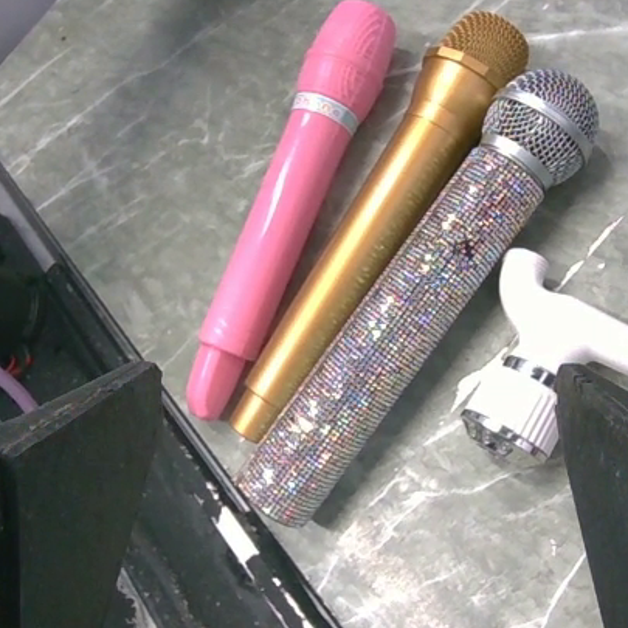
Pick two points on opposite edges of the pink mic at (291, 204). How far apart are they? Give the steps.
True size: about 23.2 cm
Endpoints: (210, 417), (369, 4)
Apparent size = sqrt((369 - 210)^2 + (417 - 4)^2) = 443 px
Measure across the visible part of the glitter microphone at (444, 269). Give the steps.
True size: about 22.7 cm
Endpoints: (274, 520), (575, 79)
Apparent size = sqrt((575 - 274)^2 + (520 - 79)^2) = 534 px
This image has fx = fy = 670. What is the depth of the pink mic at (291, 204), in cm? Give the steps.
Depth = focal length * true size / apparent size = 670 * 23.2 / 443 = 35.1 cm
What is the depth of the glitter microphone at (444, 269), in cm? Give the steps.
Depth = focal length * true size / apparent size = 670 * 22.7 / 534 = 28.5 cm
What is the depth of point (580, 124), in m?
0.286
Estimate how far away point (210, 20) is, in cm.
47.3
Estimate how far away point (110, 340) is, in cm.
40.2
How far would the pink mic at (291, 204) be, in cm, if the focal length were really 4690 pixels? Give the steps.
Depth = focal length * true size / apparent size = 4690 * 23.2 / 443 = 245.6 cm
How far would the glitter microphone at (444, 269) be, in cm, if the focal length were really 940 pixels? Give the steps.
Depth = focal length * true size / apparent size = 940 * 22.7 / 534 = 40.0 cm
